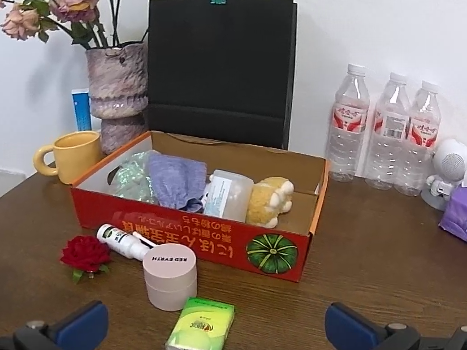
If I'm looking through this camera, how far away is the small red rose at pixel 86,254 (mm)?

~386 millimeters

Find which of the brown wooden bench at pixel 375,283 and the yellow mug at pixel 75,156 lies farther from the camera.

The yellow mug

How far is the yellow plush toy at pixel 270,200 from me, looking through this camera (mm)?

~443 millimeters

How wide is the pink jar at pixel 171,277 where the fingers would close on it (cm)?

~5 centimeters

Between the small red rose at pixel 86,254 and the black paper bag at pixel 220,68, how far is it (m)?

~0.36 meters

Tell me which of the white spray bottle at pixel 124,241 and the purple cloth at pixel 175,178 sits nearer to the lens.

The white spray bottle

